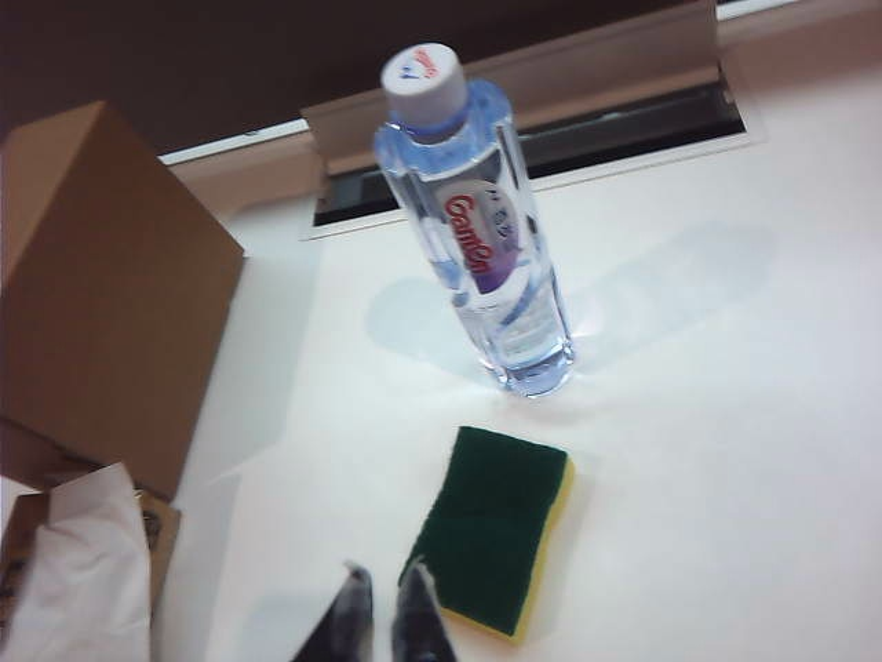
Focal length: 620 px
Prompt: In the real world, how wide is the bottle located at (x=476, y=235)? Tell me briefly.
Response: I'd say 5.9 centimetres.

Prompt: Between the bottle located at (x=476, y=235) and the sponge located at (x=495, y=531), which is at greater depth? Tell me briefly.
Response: The sponge, by depth.

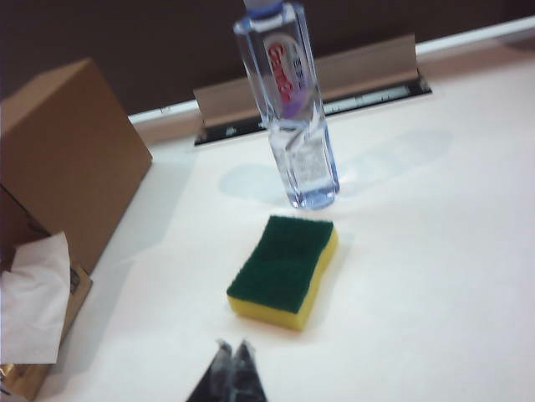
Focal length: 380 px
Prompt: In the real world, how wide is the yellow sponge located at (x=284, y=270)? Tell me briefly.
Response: I'd say 6.9 centimetres.

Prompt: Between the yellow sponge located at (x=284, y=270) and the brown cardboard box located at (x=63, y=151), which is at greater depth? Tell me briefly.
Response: The brown cardboard box, by depth.

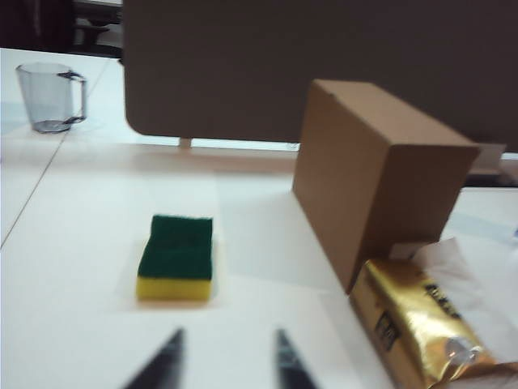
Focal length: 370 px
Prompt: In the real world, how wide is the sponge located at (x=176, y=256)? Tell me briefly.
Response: I'd say 6.8 centimetres.

